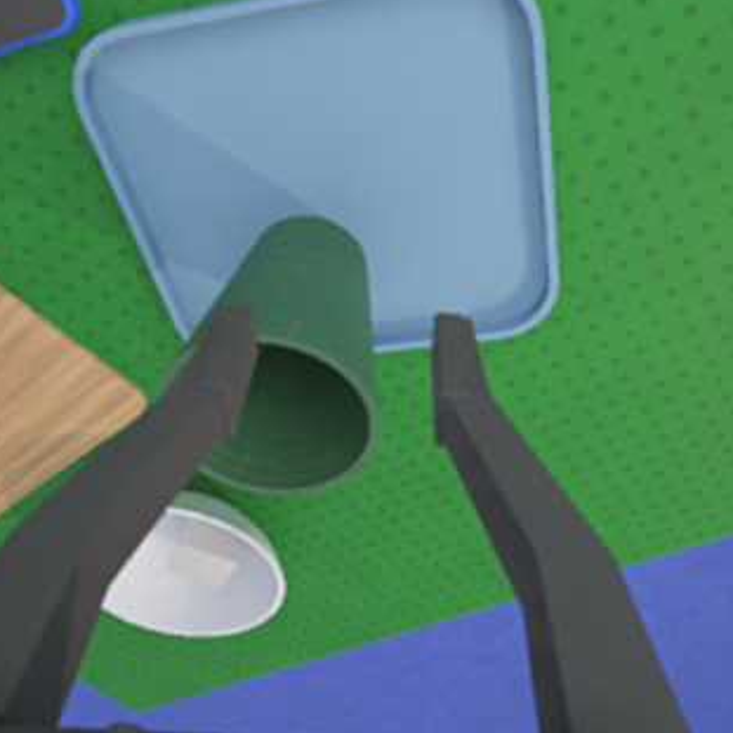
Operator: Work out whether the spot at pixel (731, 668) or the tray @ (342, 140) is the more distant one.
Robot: The spot at pixel (731, 668).
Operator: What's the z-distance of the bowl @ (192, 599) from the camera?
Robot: Approx. 43.2 cm.
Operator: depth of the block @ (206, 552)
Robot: Approx. 38.5 cm.
